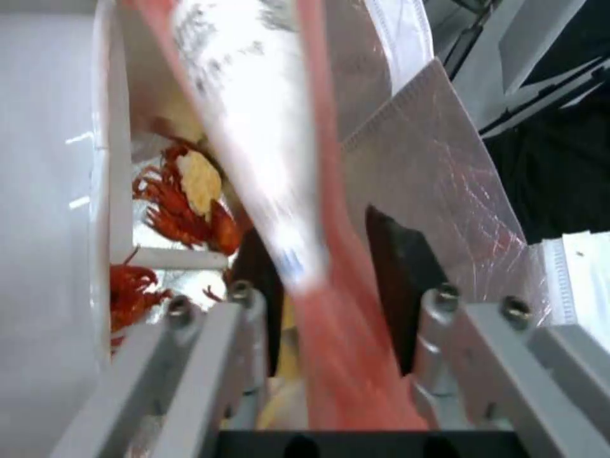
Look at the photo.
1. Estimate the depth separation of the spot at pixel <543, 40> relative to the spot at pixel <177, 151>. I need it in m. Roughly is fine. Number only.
0.87
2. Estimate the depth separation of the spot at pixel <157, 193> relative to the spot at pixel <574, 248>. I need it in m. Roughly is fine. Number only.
0.16
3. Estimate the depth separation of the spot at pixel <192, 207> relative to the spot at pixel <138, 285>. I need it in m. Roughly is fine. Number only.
0.06
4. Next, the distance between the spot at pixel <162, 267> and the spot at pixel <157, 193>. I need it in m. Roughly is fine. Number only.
0.06
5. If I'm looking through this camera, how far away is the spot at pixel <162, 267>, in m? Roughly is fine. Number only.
0.30
